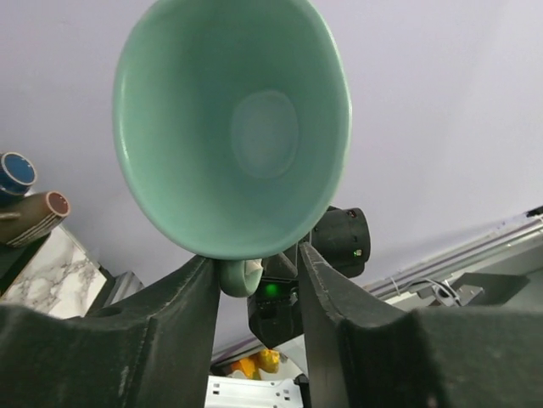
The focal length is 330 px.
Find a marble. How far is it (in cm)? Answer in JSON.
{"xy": [61, 282], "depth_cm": 54.1}
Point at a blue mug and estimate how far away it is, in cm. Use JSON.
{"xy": [18, 172], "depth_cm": 44.8}
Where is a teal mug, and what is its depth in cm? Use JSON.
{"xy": [232, 102], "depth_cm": 14.5}
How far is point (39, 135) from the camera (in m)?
0.57
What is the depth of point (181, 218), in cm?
12.6
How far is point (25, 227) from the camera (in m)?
0.46
